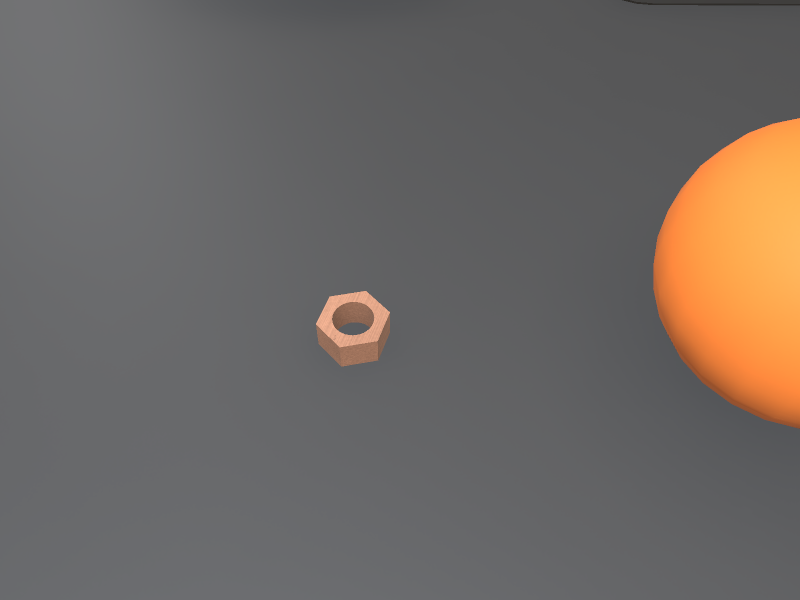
1. am i right that the nut at column 352, row 313 is further from camera than pixel column 759, row 271
A) Yes B) No
A
2. what depth is pixel column 721, row 251 at
A) 27.9 centimeters B) 17.5 centimeters
B
3. From the camera's point of view, which is nearer: pixel column 689, row 328 or pixel column 458, row 21?
A) pixel column 689, row 328 B) pixel column 458, row 21
A
4. Of pixel column 773, row 246 and pixel column 481, row 221, is the latter farther from the camera?
A) No B) Yes
B
